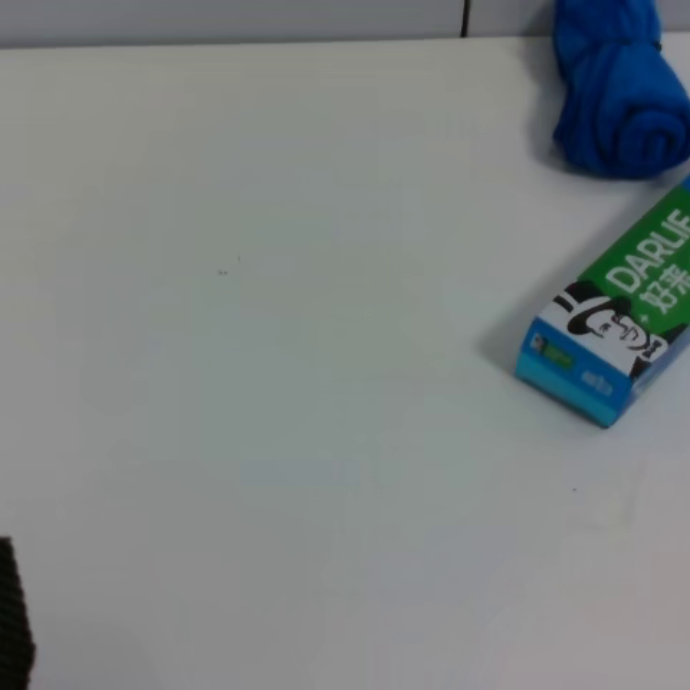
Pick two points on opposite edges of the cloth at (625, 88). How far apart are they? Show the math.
Actual size ≈ 6.8 cm
Edge pixels: (566, 90), (684, 88)
Size in pixels = √((684 − 566)² + (90 − 88)²) = 118 px
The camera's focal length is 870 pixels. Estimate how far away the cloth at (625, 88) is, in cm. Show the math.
Distance from the camera = focal length × actual size ÷ size in pixels = 870 × 6.8 ÷ 118 = 50.1 cm
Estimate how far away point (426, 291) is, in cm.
48.3
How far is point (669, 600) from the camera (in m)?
0.373
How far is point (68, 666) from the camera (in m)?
0.356
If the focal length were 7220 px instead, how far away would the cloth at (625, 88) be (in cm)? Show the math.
Distance from the camera = focal length × actual size ÷ size in pixels = 7220 × 6.8 ÷ 118 = 416.1 cm
